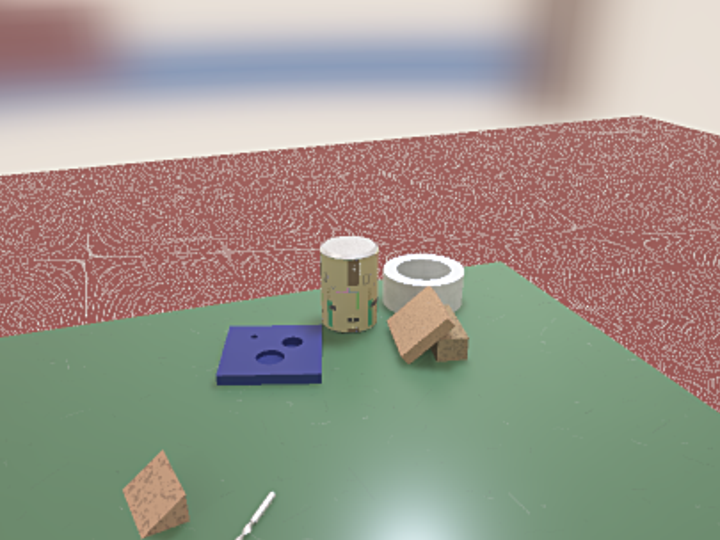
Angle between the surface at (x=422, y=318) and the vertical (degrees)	49 deg
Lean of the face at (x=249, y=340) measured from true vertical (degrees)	89 deg
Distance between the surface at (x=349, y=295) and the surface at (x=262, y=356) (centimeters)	13 cm
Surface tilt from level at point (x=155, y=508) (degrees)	36 deg
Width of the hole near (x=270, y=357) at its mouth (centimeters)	3 cm
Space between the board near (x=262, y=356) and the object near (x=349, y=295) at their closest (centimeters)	1 cm
